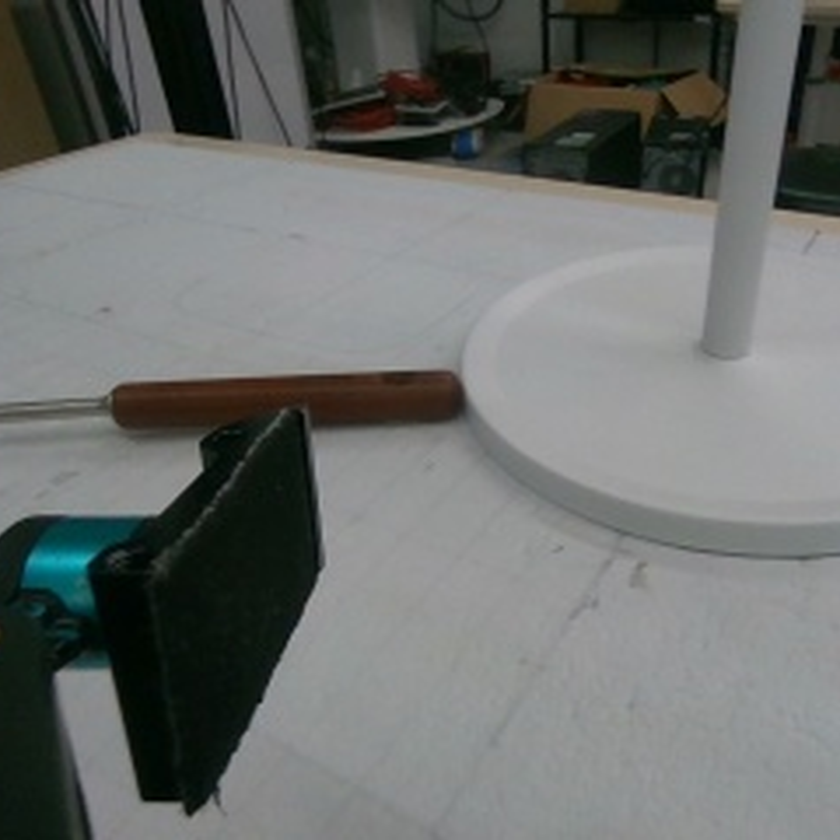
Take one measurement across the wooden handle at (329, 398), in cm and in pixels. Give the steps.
Physical span ≈ 12.4 cm
Edges: (110, 407), (459, 394)
Apparent span = √((459 - 110)² + (407 - 394)²) = 349 px
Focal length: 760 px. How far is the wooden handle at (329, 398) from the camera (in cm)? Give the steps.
Depth = focal length · physical span / apparent span = 760 · 12.4 / 349 = 27.0 cm
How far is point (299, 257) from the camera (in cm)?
42.5
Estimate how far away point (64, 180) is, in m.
0.58
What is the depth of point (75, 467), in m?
0.27
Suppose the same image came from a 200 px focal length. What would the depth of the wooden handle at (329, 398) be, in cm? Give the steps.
Depth = focal length · physical span / apparent span = 200 · 12.4 / 349 = 7.1 cm
